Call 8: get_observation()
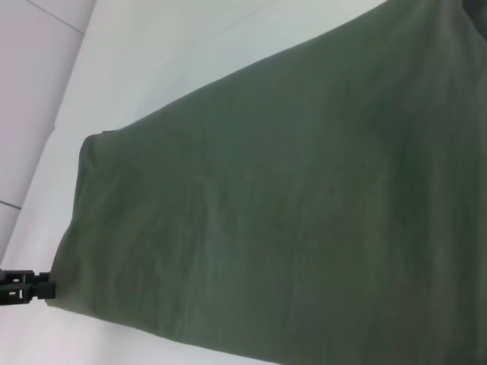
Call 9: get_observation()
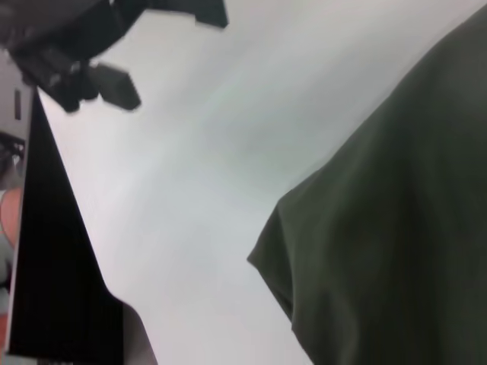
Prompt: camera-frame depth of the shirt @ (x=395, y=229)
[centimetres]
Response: Maybe 26.1 cm.

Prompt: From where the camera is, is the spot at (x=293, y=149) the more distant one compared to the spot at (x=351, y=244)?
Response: Yes.

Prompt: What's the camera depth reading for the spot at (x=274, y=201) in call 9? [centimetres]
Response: The camera is 36.2 cm from the spot at (x=274, y=201) in call 9.

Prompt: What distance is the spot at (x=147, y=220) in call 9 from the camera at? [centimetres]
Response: I'd say 43.1 cm.

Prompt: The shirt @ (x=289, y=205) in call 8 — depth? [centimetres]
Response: It's 32.4 cm away.

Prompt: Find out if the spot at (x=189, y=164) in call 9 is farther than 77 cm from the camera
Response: No.

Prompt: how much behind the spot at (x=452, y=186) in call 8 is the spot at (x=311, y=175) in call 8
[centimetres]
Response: 7.8 cm more distance.

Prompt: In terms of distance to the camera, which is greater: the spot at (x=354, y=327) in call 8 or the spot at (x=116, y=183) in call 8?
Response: The spot at (x=116, y=183) in call 8, by depth.

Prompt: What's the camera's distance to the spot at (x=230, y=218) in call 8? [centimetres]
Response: Approximately 36.7 cm.

